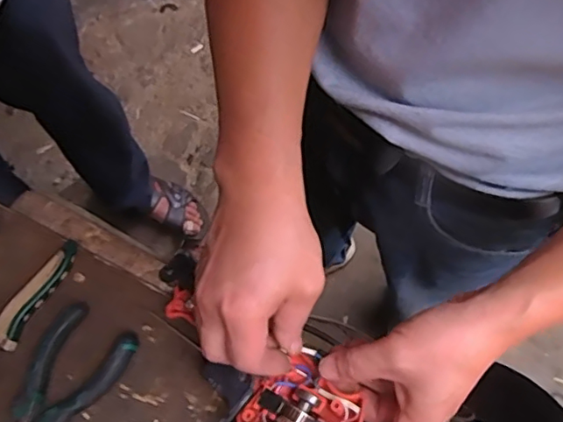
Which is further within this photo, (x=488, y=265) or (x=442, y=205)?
(x=488, y=265)

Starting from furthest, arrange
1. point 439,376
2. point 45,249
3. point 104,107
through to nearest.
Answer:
point 104,107
point 45,249
point 439,376

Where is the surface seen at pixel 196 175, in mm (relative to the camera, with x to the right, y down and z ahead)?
(-205, -85, 1404)

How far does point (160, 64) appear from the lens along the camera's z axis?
1.565m

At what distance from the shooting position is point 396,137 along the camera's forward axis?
1.250 feet

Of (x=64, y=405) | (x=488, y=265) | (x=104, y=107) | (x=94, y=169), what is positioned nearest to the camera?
(x=64, y=405)

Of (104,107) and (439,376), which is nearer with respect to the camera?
(439,376)

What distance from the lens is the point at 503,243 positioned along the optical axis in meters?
0.475

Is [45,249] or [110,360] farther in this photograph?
[45,249]

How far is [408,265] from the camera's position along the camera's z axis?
2.018ft

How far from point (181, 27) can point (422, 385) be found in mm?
1471

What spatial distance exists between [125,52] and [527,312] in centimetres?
147.6

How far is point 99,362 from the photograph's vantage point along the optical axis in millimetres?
444

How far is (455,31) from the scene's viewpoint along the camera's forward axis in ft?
0.989

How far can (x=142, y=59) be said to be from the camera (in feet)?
5.171

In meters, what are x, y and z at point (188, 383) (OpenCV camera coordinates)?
(-0.071, 0.134, 0.427)

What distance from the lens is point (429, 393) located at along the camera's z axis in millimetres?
332

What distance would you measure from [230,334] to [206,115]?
1211mm

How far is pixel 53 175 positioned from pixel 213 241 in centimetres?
120.7

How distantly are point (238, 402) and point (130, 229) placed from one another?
3.333 ft

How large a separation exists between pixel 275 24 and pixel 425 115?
4.25 inches

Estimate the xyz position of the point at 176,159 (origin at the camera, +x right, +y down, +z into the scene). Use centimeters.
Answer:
(-25.6, -12.4, 142.4)

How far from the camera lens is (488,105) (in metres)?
0.332
